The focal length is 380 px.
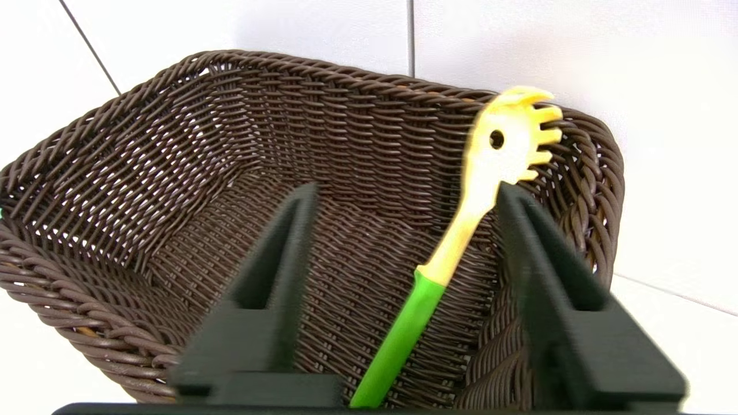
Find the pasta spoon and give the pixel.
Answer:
[399, 339]

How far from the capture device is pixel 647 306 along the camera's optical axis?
22.6 cm

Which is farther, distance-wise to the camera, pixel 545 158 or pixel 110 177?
pixel 110 177

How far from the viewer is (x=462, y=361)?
0.200 metres

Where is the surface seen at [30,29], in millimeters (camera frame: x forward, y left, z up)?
(373, 343, 181)

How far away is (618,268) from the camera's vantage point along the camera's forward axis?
9.36 inches

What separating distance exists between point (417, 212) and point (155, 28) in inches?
11.53

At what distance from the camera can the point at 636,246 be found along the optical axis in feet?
0.723

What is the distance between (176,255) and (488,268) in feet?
0.720

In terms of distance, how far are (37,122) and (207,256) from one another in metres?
0.307

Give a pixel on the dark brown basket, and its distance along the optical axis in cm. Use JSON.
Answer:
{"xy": [369, 86], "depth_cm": 22.6}

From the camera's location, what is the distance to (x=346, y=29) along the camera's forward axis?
232 mm

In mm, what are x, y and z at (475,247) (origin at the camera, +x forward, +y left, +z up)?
(252, -70, -25)

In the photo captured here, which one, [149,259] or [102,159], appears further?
[149,259]

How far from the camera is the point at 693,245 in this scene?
0.202 metres

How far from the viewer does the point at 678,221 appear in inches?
7.77

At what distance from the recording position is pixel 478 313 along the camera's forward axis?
22.2 centimetres

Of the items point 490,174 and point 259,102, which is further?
point 259,102
